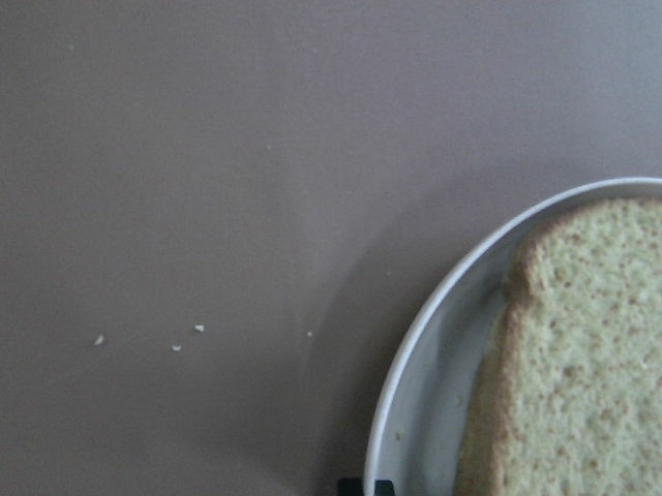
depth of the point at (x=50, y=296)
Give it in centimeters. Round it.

around 15 centimeters

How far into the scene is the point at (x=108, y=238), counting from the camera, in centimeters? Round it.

around 15 centimeters

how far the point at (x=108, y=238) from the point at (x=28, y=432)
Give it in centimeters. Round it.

around 6 centimeters

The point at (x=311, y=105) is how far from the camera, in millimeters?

around 173 millimeters

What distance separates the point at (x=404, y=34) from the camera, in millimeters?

around 185 millimeters

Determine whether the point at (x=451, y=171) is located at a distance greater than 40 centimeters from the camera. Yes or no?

no

